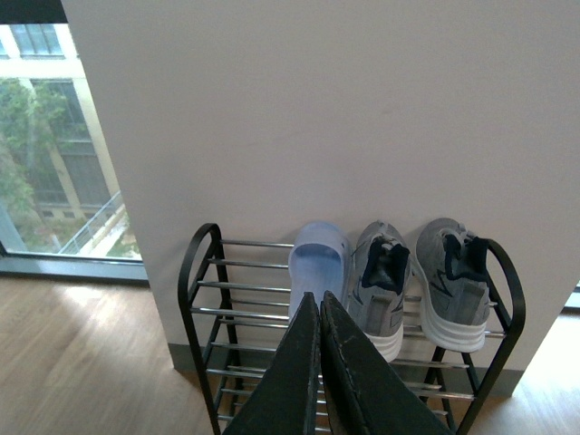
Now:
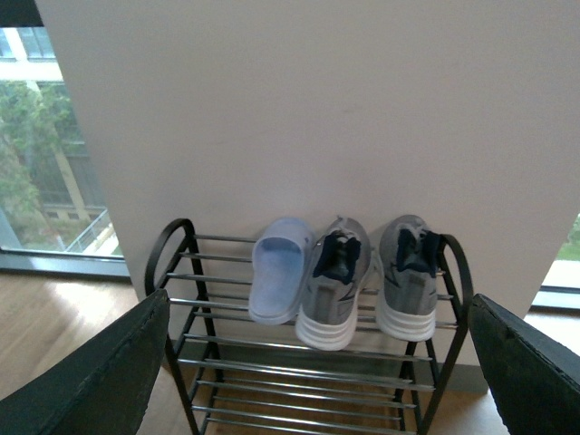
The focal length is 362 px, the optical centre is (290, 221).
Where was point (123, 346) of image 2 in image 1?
on the gripper
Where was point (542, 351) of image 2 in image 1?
on the gripper
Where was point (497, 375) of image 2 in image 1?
on the gripper
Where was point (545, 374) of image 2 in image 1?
on the gripper
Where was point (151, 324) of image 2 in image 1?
on the gripper
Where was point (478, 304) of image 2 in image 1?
on the gripper
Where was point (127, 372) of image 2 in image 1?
on the gripper
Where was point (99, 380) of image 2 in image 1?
on the gripper
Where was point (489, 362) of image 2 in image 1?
on the gripper
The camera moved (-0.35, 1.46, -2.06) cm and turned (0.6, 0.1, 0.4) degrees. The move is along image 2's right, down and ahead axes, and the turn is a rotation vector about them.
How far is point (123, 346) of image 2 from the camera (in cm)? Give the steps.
Match in image 1: it moves with the camera, so can't triangulate
Depth ≈ 7.6 cm
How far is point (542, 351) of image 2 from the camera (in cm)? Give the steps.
Match in image 1: it moves with the camera, so can't triangulate
Depth ≈ 7.5 cm
